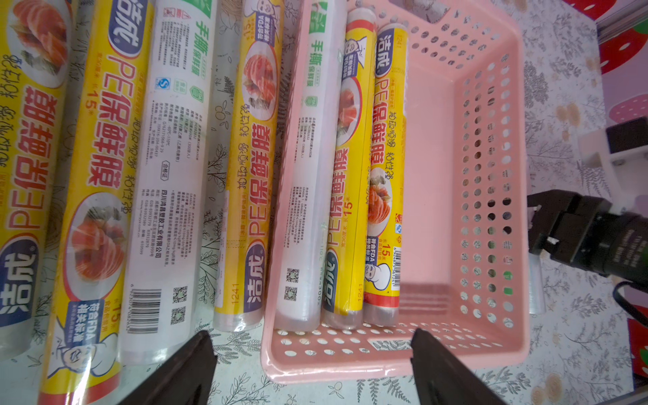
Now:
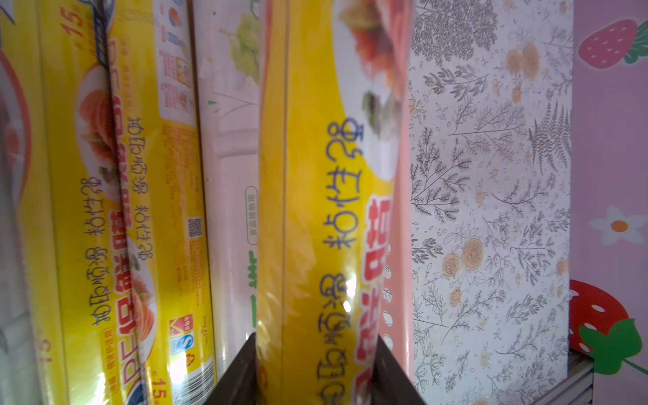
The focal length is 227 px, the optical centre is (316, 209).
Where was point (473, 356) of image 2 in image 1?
[546, 332]
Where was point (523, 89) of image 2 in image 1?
[570, 132]
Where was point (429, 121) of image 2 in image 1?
hidden
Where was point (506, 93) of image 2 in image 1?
[558, 134]
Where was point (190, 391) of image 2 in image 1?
[395, 255]
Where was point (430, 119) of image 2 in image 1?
hidden
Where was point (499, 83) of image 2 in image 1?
[552, 126]
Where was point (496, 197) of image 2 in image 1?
hidden
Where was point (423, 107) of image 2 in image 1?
hidden
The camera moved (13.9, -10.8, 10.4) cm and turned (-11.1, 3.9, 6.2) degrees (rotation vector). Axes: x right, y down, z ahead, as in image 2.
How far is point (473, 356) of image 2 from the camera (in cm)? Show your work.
Same point in image 1: (546, 332)
Lens distortion: small, but non-square pixels can throw off triangulation
Depth by eye ≈ 28.4 cm
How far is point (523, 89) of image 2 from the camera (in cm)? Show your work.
Same point in image 1: (570, 132)
Lens distortion: small, but non-square pixels can throw off triangulation
Depth by eye ≈ 29.8 cm
